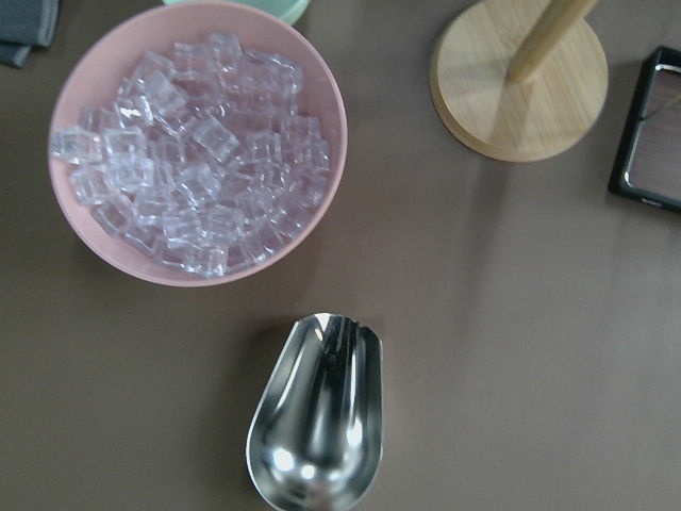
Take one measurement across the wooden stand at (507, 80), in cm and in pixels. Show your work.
Real span ≈ 14.8 cm
Opposite edges: (431, 80), (607, 80)
Span in the image = 607 - 431 = 176 px
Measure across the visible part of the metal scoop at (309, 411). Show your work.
Real span ≈ 9.4 cm
Opposite edges: (255, 411), (382, 411)
Span in the image = 382 - 255 = 127 px
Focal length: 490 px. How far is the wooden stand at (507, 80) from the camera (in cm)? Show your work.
Depth = focal length · real span / span in the image = 490 · 14.8 / 176 = 41.2 cm
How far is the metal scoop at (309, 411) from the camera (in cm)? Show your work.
Depth = focal length · real span / span in the image = 490 · 9.4 / 127 = 36.3 cm
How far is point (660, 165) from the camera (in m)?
0.410
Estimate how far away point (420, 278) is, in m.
0.409
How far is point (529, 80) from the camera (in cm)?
41.2
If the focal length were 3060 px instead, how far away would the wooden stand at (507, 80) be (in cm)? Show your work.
Depth = focal length · real span / span in the image = 3060 · 14.8 / 176 = 257.3 cm
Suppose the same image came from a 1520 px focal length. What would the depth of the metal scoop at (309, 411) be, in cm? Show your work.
Depth = focal length · real span / span in the image = 1520 · 9.4 / 127 = 112.5 cm
